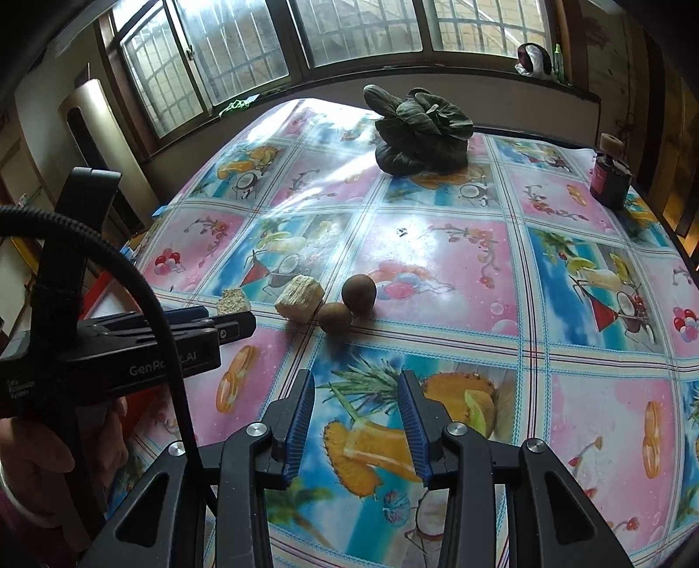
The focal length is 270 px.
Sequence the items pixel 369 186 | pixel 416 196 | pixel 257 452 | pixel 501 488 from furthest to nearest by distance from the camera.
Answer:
pixel 369 186
pixel 416 196
pixel 501 488
pixel 257 452

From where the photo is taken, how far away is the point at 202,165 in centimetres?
130.2

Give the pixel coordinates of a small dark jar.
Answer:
(610, 177)

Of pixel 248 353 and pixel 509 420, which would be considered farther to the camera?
pixel 248 353

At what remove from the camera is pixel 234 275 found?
0.249 meters

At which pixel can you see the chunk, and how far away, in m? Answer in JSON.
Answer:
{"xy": [299, 298], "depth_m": 0.175}

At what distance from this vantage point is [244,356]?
18.6 cm

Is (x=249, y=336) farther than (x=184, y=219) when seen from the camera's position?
No

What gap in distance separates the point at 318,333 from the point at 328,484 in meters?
0.099

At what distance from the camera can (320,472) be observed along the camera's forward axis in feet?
0.421

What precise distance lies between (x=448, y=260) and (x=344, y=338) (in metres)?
0.102

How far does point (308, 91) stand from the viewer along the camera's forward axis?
2.946ft

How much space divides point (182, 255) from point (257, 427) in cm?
30.8

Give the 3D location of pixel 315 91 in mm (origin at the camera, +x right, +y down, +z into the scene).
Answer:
(-160, -971, 894)

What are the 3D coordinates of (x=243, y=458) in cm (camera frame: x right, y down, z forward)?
(-3.0, 4.2, 6.3)

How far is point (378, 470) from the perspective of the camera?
12.4 centimetres

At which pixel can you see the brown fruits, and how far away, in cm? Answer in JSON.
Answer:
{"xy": [335, 318], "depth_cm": 16.7}

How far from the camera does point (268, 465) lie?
0.066 m

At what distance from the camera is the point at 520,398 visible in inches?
4.99

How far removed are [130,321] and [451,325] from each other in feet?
0.719
